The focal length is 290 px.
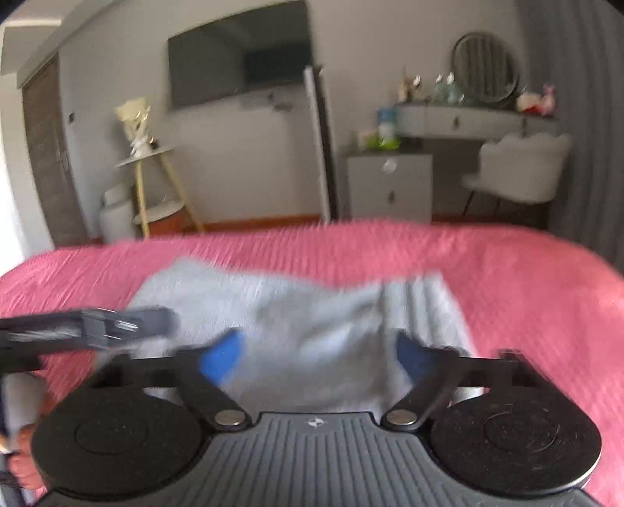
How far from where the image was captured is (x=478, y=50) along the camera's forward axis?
125.0 cm

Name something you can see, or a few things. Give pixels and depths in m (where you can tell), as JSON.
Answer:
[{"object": "gold side table", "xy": [140, 195], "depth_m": 1.799}, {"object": "pants", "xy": [296, 308]}, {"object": "white chair", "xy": [522, 167], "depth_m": 1.013}, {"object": "grey cabinet", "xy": [389, 187], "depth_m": 1.427}, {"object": "pink bedspread", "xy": [526, 280], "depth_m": 0.335}, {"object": "round mirror", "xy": [483, 70]}]

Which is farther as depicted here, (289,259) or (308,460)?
(289,259)

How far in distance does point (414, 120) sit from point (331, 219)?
0.776m

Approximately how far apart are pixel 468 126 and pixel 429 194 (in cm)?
42.9

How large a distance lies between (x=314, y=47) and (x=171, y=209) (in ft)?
5.120

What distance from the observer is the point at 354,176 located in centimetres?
143.4

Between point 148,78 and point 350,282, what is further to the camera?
point 148,78

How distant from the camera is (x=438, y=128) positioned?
4.088ft

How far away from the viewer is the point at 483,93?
1.386 meters

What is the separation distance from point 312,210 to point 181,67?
1503mm

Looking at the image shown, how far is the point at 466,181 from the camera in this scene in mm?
1321

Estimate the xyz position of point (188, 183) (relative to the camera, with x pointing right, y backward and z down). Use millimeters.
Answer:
(-1031, -2134, -663)

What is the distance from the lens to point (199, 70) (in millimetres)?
1602

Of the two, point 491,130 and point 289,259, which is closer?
point 289,259

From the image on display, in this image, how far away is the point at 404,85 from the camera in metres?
1.436

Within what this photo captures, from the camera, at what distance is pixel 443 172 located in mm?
1439

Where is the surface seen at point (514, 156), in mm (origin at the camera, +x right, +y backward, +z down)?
(874, -1003, -482)
